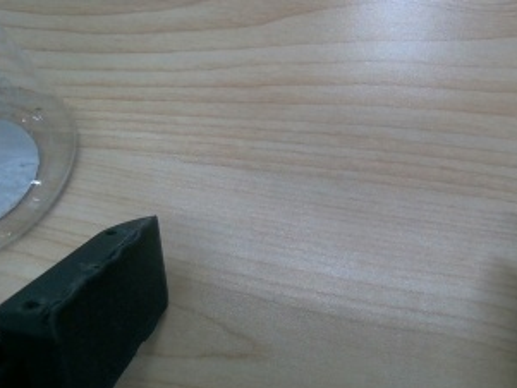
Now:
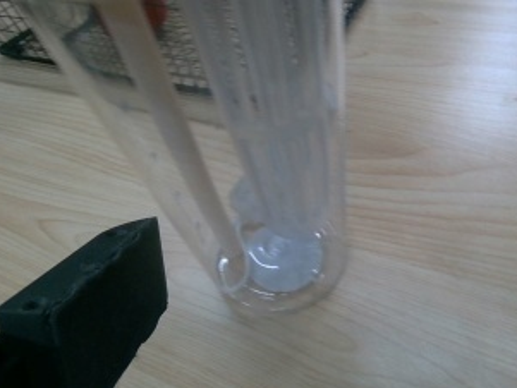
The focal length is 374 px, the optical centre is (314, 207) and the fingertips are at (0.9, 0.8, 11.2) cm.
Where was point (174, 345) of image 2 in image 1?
out of view
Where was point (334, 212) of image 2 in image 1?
[48, 93]
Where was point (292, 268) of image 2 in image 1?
out of view
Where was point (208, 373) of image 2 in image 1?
out of view
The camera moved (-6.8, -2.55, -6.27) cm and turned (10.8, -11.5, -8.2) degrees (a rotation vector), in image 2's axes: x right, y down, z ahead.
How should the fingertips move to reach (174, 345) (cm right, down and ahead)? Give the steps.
Match in image 1: out of view, so can't triangulate
Depth ≈ 17.8 cm
Right of the camera = (x − centre x) × depth ÷ focal length = (174 − 314) × 17.8 ÷ 374 = -6.7 cm
Down from the camera = (y − centre y) × depth ÷ focal length = (345 − 207) × 17.8 ÷ 374 = 6.6 cm
Offset = (right, down, depth) − fingertips = (-6.7, 6.6, 17.8) − (0.9, 0.8, 11.2) = (-7.6, 5.8, 6.6) cm
Between the fingers? no
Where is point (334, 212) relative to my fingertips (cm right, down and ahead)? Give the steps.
Match in image 1: (48, 93)
Lens distortion: small
With the camera's turn undone = (48, 93) rotated by (-10.8, 11.5, 8.2) degrees = (167, 148)
Shift in x = 167 − 334 = -167 px
Pixels from centre = 167 − 314 = -147 px
Depth = (focal length × move right − pixels from centre × move ahead) ÷ shift = (374 × (-6.8) − (-147) × (-6.27)) ÷ (-167) = (-2543.2 − 921.69) ÷ (-167) = -3464.89 ÷ (-167) = 20.7 cm
Right of the camera = (x − centre x) × depth ÷ focal length = (334 − 314) × 20.7 ÷ 374 = 1.1 cm
Down from the camera = (y − centre y) × depth ÷ focal length = (212 − 207) × 20.7 ÷ 374 = 0.3 cm
Offset = (right, down, depth) − fingertips = (1.1, 0.3, 20.7) − (0.9, 0.8, 11.2) = (0.2, -0.5, 9.5) cm
Between the fingers? no
